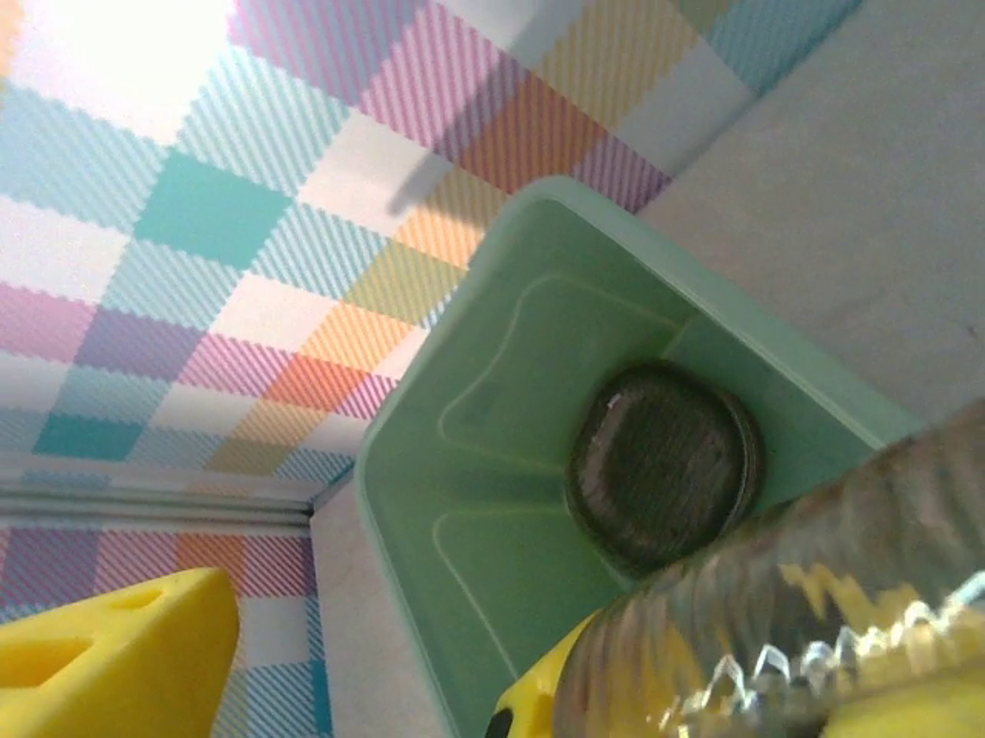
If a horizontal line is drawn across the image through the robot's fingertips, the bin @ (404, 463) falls above it.
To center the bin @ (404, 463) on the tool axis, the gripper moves 0.060 m to the left and 0.174 m down.
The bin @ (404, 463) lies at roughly 0.427 m from the camera.
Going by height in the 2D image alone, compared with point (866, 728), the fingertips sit higher.
